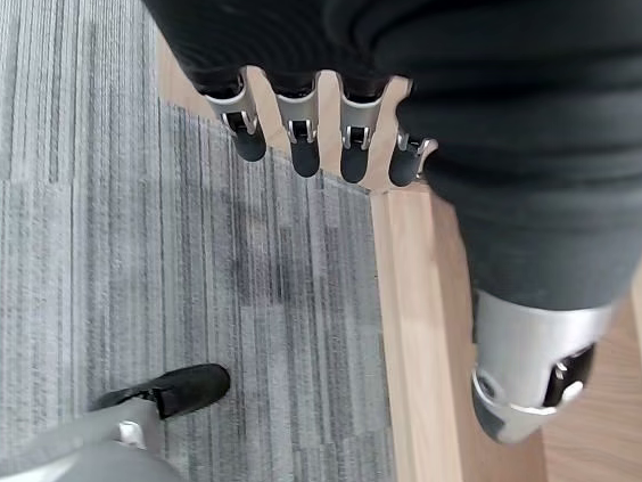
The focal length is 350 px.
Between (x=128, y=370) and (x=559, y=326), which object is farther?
(x=128, y=370)

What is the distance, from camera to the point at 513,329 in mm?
71

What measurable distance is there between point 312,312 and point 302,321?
0.03 metres

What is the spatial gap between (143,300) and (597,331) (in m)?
0.56

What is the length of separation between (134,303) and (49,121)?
284 millimetres

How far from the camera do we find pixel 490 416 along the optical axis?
0.08 metres

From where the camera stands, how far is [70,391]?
1.558 feet

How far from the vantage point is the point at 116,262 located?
526mm

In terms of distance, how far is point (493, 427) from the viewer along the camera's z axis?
0.281 feet

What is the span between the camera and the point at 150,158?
1.875 ft

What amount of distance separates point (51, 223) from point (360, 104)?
531mm

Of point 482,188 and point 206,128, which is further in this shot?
point 206,128

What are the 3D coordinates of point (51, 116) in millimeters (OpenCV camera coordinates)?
(-382, -175, 528)

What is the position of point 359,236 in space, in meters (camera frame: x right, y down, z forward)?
(0.077, -0.009, 0.708)

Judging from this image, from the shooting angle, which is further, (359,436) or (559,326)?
(359,436)

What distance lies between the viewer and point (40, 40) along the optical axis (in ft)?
1.77

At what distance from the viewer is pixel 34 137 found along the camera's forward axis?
20.26 inches

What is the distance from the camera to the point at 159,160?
1.893ft

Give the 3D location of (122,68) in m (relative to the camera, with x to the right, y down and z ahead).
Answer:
(-0.307, -0.266, 0.579)

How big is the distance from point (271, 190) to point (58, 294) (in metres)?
0.35

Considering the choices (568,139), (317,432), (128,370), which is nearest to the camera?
(568,139)

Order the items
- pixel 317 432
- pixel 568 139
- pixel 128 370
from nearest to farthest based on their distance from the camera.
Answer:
pixel 568 139 → pixel 128 370 → pixel 317 432

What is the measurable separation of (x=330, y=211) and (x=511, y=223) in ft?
2.07
